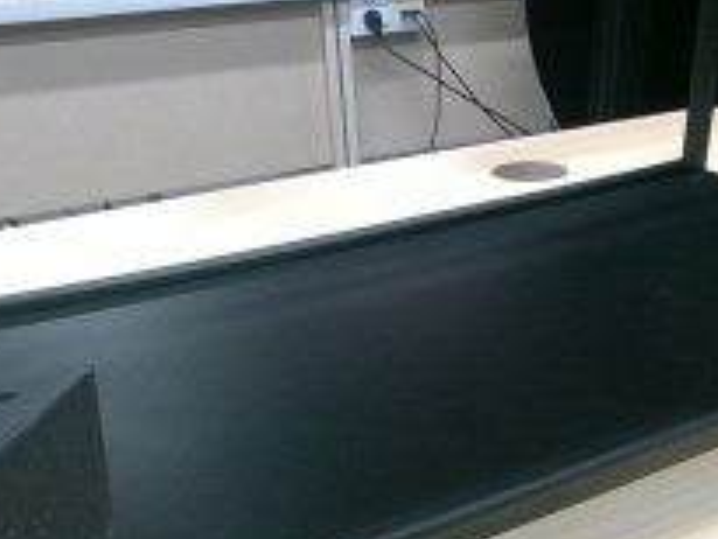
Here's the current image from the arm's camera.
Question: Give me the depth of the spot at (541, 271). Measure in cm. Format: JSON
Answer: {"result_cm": 38.2}

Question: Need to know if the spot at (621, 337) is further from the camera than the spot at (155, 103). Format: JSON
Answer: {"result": false}

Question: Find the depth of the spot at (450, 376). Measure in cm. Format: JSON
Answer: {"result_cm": 29.1}

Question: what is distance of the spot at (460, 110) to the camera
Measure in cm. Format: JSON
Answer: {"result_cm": 173.5}

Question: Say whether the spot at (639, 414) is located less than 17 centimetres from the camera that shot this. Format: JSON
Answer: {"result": false}

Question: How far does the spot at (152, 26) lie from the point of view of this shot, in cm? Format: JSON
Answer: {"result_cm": 146.4}

